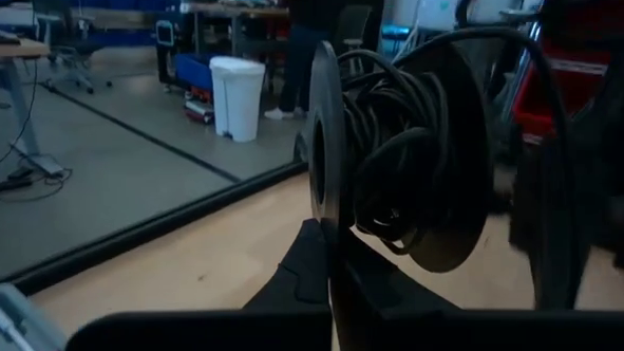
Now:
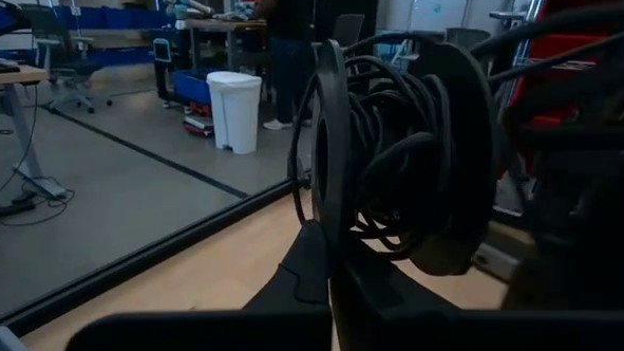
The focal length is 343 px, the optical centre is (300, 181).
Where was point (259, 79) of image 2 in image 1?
[262, 67]
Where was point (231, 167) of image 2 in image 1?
[231, 154]
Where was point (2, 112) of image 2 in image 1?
[0, 86]
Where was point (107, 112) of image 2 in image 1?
[106, 93]
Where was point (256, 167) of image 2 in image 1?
[255, 155]
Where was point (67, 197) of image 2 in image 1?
[64, 175]
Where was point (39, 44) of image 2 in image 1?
[40, 20]
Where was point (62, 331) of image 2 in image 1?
[70, 292]
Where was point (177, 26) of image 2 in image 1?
[182, 10]
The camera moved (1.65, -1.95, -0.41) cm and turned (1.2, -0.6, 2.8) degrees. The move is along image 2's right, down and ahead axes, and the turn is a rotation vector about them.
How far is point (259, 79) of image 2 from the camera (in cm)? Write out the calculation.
In image 1: (262, 67)
Lens distortion: small
Without the rotation = (262, 67) rotated by (-1.2, 0.6, -2.8) degrees = (261, 77)
Parallax in x = 261 - 259 = 2 px, too small to triangulate
Estimated depth ≈ 274.1 cm
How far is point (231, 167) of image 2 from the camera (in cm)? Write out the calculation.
In image 1: (231, 154)
Lens distortion: small
Without the rotation = (231, 154) rotated by (-1.2, 0.6, -2.8) degrees = (234, 165)
Parallax in x = 234 - 231 = 3 px, too small to triangulate
Estimated depth ≈ 266.8 cm
